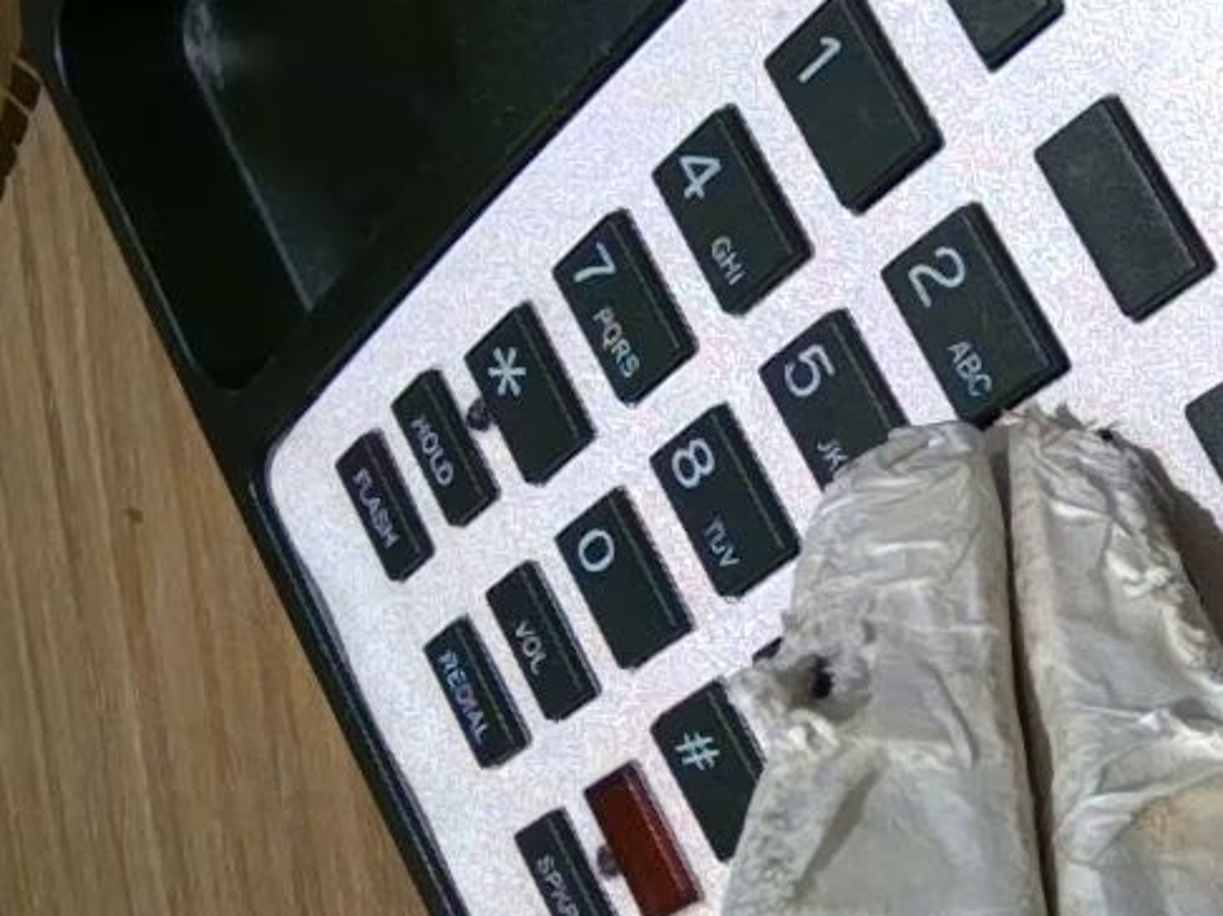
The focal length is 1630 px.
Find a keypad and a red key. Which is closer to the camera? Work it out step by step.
Keypad: pixel (954, 288), depth ≈ 12.5 cm
Red key: pixel (630, 824), depth ≈ 15.5 cm
Comparison: 12.5 < 15.5
Closer: keypad
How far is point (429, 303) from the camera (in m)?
0.16
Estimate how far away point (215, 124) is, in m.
0.19
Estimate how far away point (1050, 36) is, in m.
0.12
